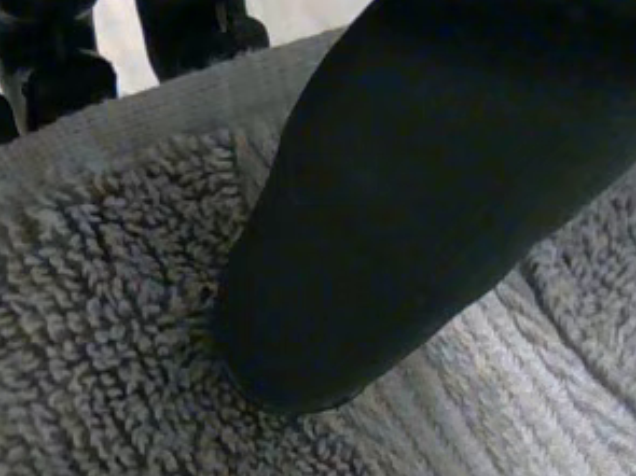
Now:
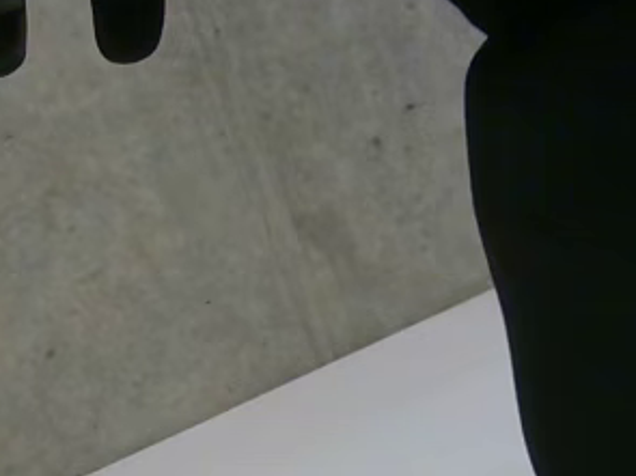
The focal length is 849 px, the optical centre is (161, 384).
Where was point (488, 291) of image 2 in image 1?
hidden
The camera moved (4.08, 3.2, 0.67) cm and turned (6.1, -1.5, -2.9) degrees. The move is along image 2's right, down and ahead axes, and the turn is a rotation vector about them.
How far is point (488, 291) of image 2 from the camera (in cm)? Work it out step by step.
Same point in image 1: hidden, so can't triangulate
Depth ≈ 72.2 cm
